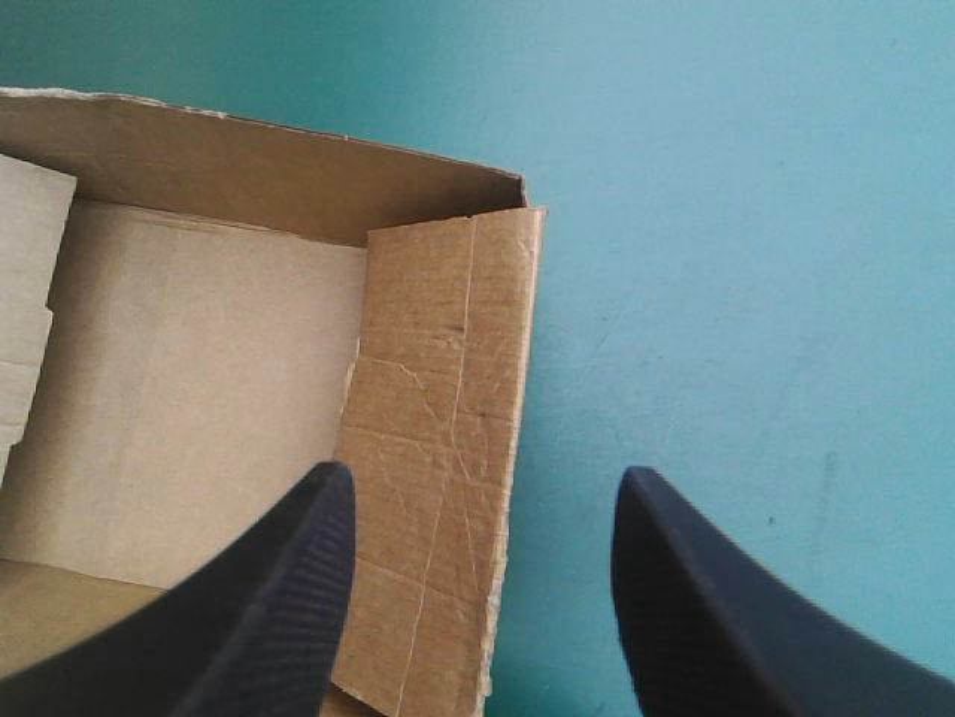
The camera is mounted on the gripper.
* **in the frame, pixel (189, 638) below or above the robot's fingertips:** below
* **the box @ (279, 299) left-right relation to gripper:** left
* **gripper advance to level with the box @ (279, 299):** 23 centimeters
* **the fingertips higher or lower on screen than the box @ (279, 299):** lower
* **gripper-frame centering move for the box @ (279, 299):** left: 9 centimeters, down: 4 centimeters
